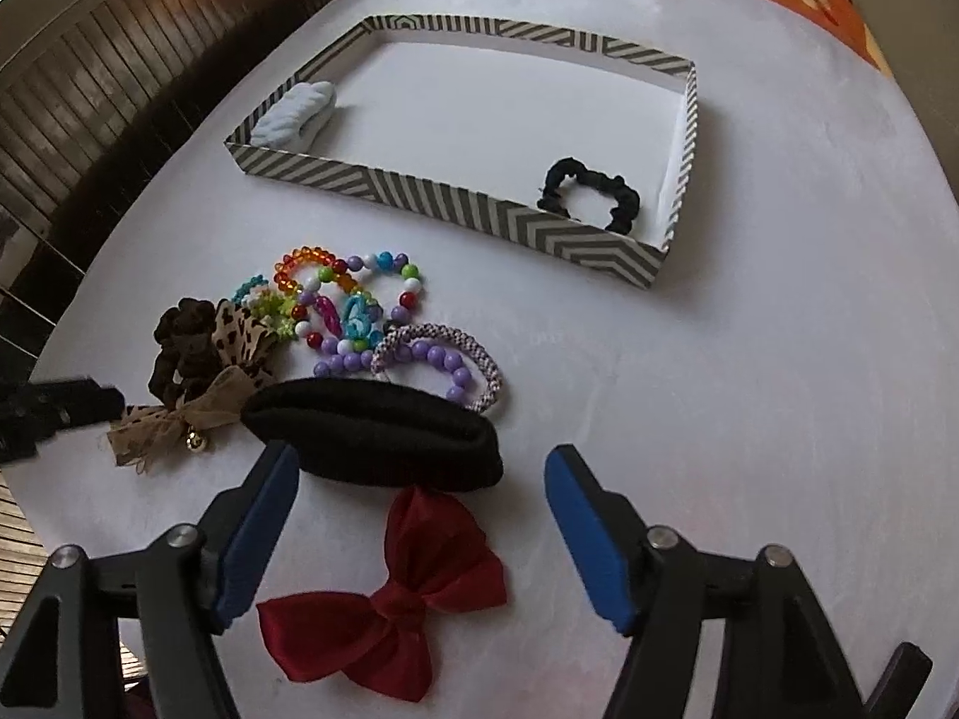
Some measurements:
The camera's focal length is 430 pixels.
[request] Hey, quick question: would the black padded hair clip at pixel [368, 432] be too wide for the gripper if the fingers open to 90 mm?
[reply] no
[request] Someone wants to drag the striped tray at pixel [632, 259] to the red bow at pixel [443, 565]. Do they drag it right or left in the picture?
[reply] left
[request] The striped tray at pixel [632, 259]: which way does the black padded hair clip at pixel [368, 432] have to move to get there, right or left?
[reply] right
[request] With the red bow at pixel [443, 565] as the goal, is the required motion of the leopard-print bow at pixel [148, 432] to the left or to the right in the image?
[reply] right
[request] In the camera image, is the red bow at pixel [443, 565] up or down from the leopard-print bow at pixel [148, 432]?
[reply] down
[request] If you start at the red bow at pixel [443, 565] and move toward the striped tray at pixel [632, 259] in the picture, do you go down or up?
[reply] up
